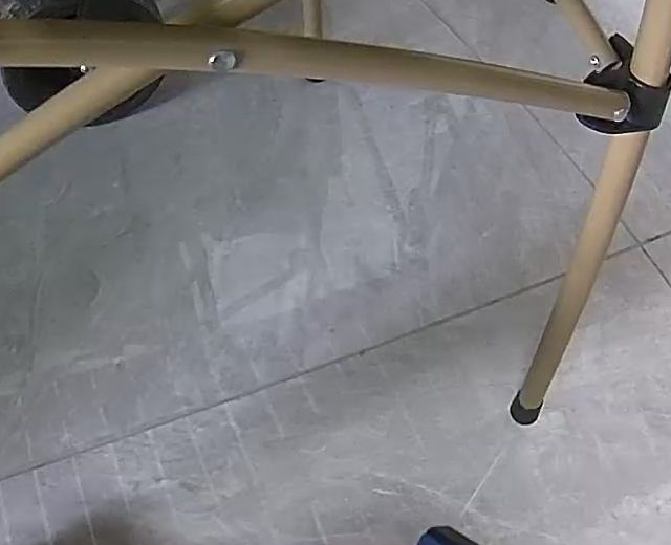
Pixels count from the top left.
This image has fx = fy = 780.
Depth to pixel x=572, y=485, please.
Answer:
55.6 cm
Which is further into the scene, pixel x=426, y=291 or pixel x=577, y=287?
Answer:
pixel x=426, y=291
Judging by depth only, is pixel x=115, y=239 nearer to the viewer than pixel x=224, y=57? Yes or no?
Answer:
no
